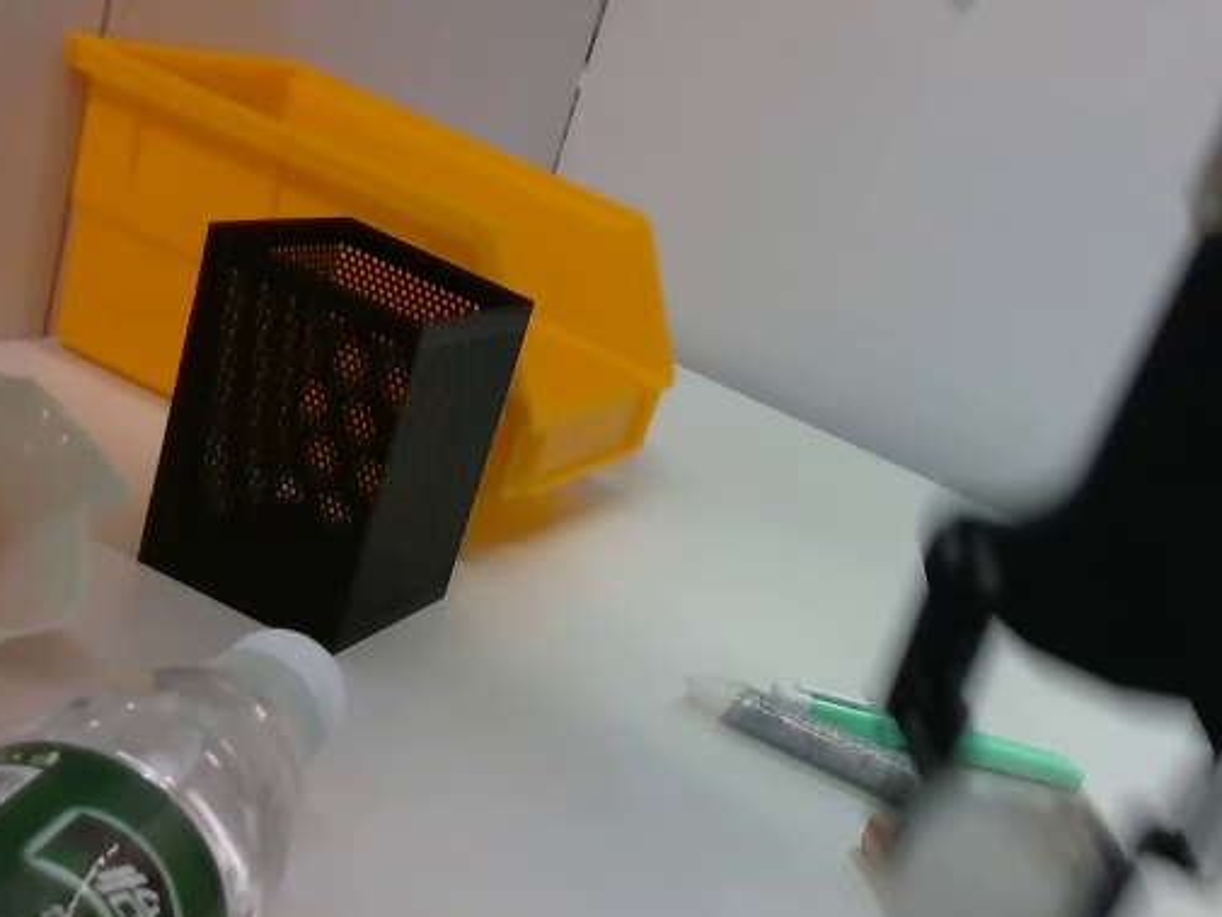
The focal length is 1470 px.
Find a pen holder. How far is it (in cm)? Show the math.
Location: (349, 361)
Endpoints: (176, 385), (480, 476)
Span in pixels = sqrt((480 - 176)^2 + (476 - 385)^2) = 317 px
True span: about 9.5 cm
Distance from the camera = focal length * true span / span in pixels = 1470 * 9.5 / 317 = 44.1 cm
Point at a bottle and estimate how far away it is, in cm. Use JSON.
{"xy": [139, 811], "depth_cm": 25.8}
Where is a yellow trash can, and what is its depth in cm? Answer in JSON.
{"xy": [197, 139], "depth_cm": 53.5}
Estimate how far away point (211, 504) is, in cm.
44.5
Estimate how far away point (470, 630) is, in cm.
49.8
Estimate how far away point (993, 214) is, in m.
0.88
